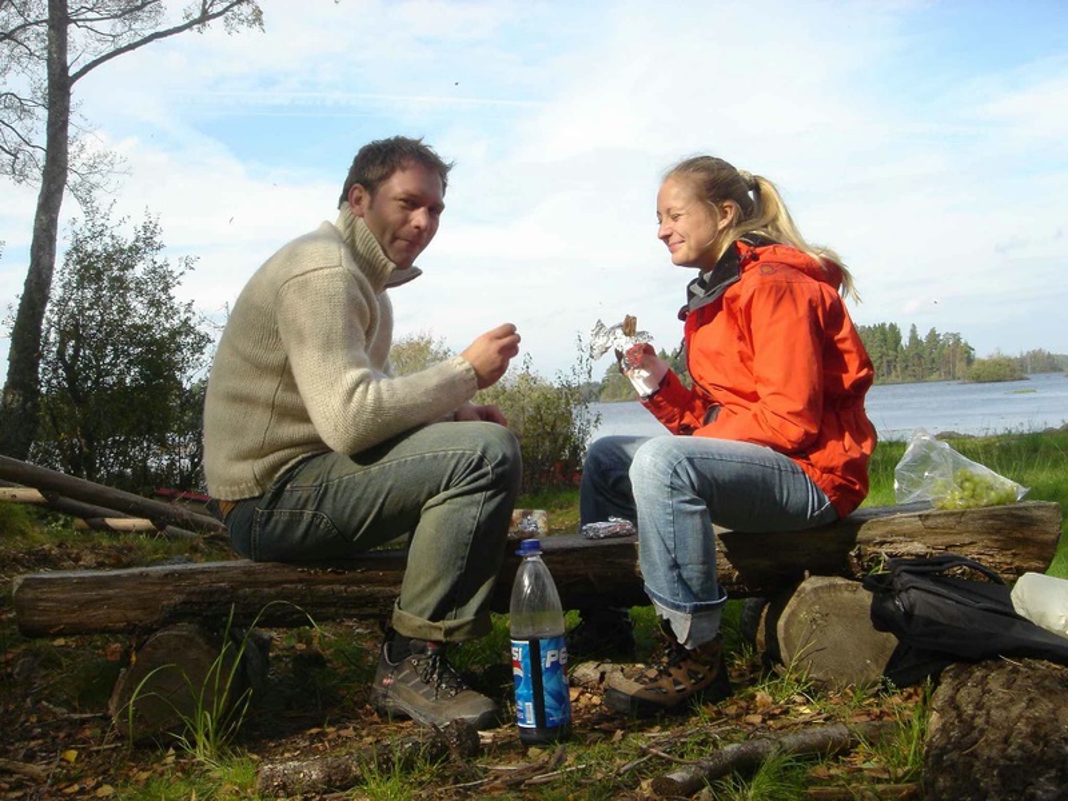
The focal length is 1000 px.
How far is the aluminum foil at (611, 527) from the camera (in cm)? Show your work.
Opposite edges: (580, 531), (634, 526)
True size ≈ 20.5 cm
Size in pixels = √((634 - 580)² + (531 - 526)²) = 54 px
Distance = focal length · true size / size in pixels = 1000 · 20.5 / 54 = 379.6 cm
